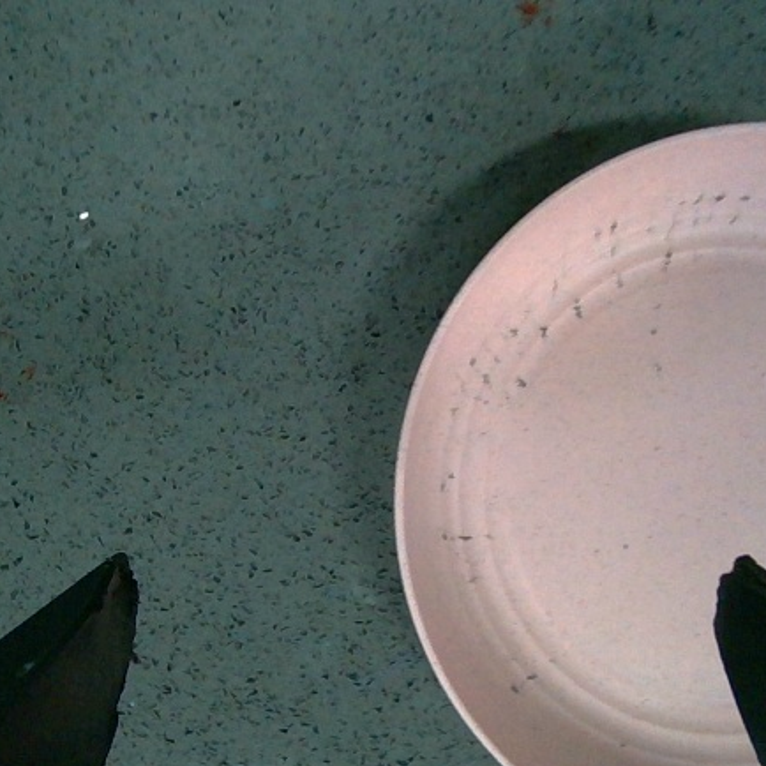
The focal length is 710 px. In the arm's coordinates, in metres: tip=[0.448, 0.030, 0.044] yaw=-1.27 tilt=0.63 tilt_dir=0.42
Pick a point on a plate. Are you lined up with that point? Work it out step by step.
Plate: pixel (669, 383)
Going straight down, the gripper lands at: (417, 544)
Gap right in the picture ≈ 0.082 m
Gap up in the picture ≈ 0.053 m
Picture right, in the arm's axes = (cos(yaw), sin(yaw)) = (cos(-1.27), sin(-1.27)) = (0.296, -0.955)
Picture up, in the arm's axes = (-sin(yaw), cos(yaw)) = (0.955, 0.296)
Move = gap right · picture right + gap up · picture up = 0.082 · (0.296, -0.955) + 0.053 · (0.955, 0.296) = (0.075, -0.063) m
Target = tip + move = (0.448, 0.030) + (0.075, -0.063) = (0.523, -0.033) m
Length of the move = √(0.075² + (-0.063)²) = 0.098 m
Lined up (within 0.02 m)? 0.098 ≥ 0.02, so no
